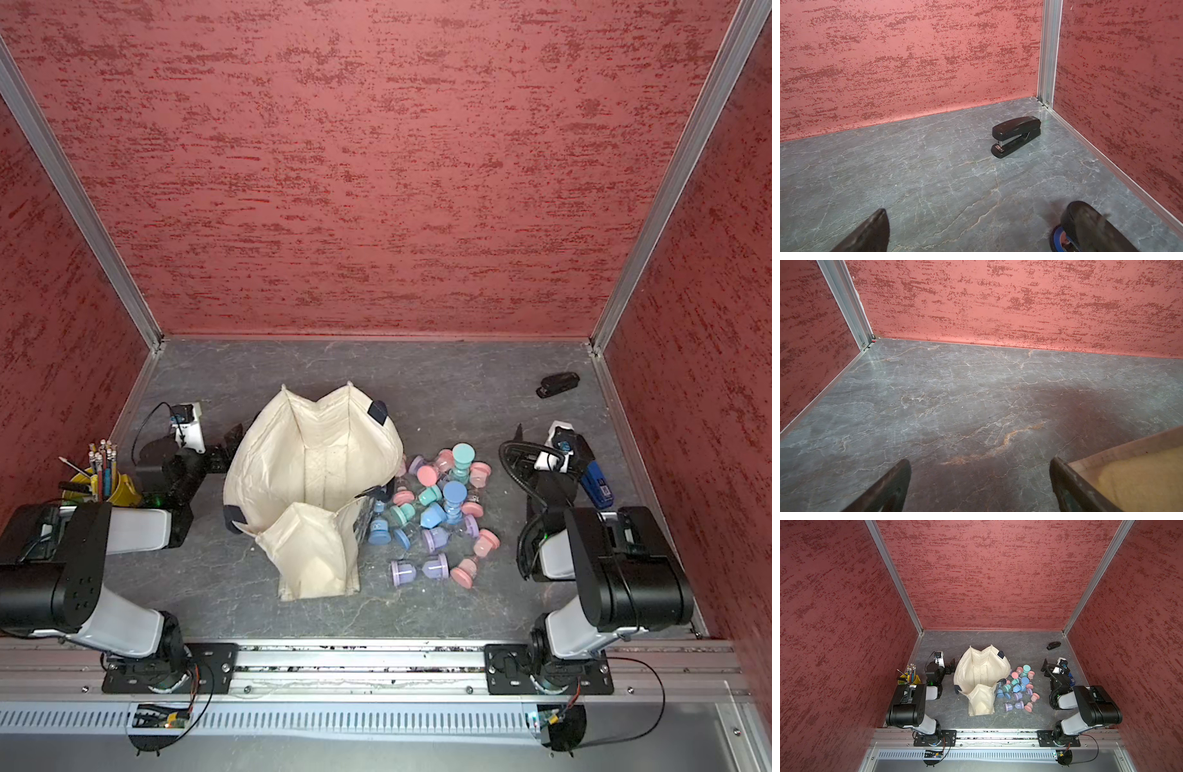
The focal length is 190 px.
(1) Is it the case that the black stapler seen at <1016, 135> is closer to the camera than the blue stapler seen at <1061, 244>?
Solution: No.
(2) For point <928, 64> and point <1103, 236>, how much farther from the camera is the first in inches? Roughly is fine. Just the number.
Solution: 14
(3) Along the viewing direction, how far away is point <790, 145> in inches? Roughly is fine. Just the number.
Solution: 16
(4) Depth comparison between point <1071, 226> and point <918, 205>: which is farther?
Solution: point <918, 205>
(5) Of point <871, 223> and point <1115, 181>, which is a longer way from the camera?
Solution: point <1115, 181>
